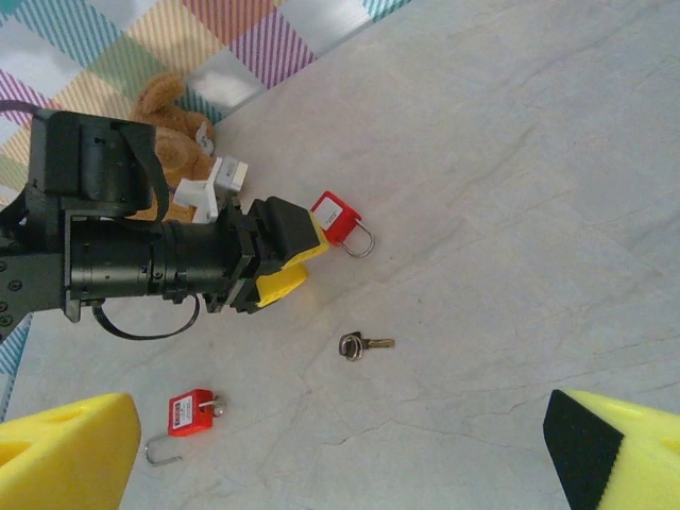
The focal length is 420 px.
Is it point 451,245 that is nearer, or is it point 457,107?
point 451,245

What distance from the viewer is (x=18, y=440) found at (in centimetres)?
7.0

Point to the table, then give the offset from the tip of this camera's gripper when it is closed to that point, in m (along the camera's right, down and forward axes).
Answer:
(510, 191), offset (0.141, -0.088, 0.245)

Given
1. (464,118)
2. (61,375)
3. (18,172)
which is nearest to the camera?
(464,118)

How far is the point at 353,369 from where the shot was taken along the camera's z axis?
360 mm

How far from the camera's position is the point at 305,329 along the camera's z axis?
40.4cm

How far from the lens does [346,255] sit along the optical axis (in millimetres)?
408

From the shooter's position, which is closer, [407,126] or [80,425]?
[80,425]

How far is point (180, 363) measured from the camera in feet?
1.60

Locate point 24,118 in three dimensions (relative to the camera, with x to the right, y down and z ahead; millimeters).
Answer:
(-469, -209, 625)

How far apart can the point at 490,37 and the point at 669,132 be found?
0.19 m

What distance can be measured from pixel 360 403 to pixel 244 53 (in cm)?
46.4

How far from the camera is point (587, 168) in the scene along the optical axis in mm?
311

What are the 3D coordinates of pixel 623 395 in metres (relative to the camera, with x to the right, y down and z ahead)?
(0.175, 0.085, 0.251)

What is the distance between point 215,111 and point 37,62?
0.755 feet

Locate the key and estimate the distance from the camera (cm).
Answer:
[363, 344], 36.1 cm

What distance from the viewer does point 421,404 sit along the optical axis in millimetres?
317

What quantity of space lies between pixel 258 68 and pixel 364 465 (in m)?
0.51

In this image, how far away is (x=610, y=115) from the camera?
315 millimetres
